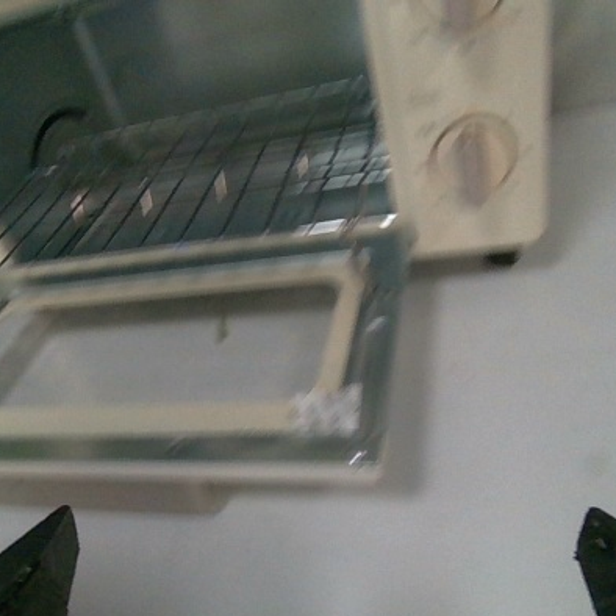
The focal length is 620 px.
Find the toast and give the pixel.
not in view

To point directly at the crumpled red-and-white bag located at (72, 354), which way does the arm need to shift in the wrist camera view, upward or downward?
not in frame

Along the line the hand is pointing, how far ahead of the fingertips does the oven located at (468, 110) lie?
around 0.217 m

